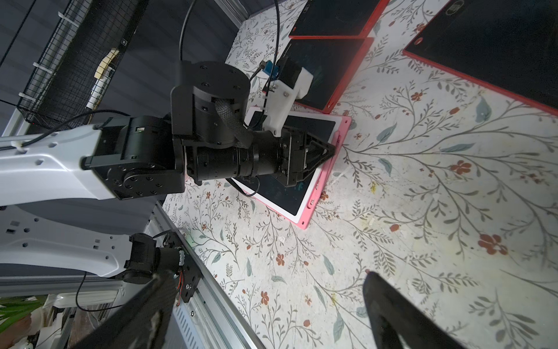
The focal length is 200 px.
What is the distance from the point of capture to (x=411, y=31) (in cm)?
30.2

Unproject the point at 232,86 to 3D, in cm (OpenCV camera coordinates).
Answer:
(-3.3, -6.8, 16.8)

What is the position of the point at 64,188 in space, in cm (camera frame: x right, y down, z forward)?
(-19.3, 1.5, 18.3)

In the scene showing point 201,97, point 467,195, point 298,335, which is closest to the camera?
point 201,97

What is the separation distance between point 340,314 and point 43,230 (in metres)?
0.442

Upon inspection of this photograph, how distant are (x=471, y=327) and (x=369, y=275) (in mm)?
185

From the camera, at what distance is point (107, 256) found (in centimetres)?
35.9

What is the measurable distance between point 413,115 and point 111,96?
2.419ft

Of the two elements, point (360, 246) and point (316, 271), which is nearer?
point (360, 246)

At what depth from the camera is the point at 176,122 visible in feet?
0.560

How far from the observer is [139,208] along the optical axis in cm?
69.1

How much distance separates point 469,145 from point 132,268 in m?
0.571

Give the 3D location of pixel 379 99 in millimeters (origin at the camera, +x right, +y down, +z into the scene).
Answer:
(168, -103, 301)

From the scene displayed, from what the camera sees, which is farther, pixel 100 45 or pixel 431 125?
pixel 100 45

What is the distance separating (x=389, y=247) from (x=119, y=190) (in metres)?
0.301

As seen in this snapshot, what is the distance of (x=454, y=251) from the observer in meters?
0.201

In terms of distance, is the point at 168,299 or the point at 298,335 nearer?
the point at 168,299

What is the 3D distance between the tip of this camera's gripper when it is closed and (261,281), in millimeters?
271

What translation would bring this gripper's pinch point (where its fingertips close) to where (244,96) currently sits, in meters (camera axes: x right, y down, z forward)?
(-0.023, -0.110, 0.073)

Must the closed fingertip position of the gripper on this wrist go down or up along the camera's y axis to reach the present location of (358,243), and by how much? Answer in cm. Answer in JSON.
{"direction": "down", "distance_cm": 3.9}

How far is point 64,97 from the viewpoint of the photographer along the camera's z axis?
0.498 metres

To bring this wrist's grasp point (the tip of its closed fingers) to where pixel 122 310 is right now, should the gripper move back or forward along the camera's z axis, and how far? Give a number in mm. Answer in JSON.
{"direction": "back", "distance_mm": 33}

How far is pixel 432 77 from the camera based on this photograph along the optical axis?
26.3 cm

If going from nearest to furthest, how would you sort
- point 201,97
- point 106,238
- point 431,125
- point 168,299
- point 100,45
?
point 168,299 < point 201,97 < point 431,125 < point 106,238 < point 100,45

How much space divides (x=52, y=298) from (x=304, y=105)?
0.887m

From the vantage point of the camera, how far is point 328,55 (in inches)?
15.43

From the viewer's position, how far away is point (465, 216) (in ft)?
0.668
